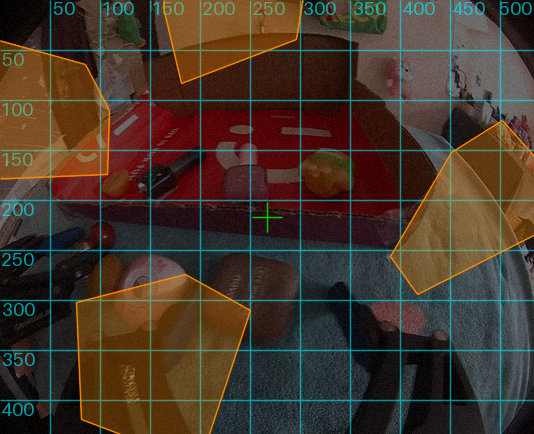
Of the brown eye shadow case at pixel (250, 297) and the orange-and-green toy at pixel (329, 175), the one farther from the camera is the orange-and-green toy.
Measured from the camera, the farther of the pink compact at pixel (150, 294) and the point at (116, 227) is the point at (116, 227).
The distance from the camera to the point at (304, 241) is 0.141 metres.
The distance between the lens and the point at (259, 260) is 0.115 metres.
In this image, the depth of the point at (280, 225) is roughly 0.119 metres.
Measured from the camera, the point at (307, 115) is 0.280 metres away.
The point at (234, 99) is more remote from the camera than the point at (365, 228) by 0.175 metres.
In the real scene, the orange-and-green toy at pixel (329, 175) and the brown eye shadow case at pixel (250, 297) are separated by 0.096 metres, point to point.
